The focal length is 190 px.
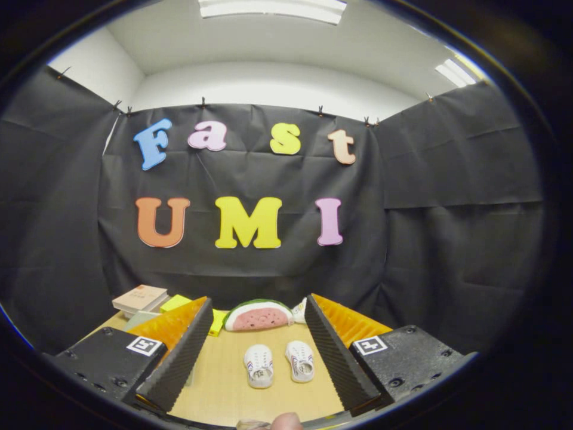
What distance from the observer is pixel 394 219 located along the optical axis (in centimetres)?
108.2

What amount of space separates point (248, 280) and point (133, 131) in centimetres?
132.6

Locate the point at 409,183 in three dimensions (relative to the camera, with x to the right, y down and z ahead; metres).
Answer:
(0.739, -0.219, 0.959)

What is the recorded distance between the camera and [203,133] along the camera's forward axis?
94.9 centimetres

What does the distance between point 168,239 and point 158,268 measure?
0.196 metres

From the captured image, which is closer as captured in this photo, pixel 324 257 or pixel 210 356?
pixel 210 356

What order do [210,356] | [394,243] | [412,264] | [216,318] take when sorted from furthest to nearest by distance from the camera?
[394,243], [412,264], [216,318], [210,356]

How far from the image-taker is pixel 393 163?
1.074 m

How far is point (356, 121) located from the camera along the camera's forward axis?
3.890 feet

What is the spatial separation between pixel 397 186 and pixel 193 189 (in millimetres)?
1202

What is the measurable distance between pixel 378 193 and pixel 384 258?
1.586 ft

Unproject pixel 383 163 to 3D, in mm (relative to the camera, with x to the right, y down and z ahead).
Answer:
(676, -399, 1157)

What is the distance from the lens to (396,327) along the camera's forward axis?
0.841m

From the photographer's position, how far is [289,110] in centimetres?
108.7

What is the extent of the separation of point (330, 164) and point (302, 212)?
15.24 inches

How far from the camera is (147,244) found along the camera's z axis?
82.5cm

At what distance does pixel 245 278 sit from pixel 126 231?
73.9cm

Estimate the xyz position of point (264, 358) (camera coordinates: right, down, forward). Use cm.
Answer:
(-4.5, 49.3, 41.8)

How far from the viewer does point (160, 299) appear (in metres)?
0.631

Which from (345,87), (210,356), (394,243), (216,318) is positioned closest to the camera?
(210,356)

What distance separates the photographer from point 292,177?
3.454 feet

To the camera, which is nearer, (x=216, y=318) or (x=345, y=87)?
(x=216, y=318)
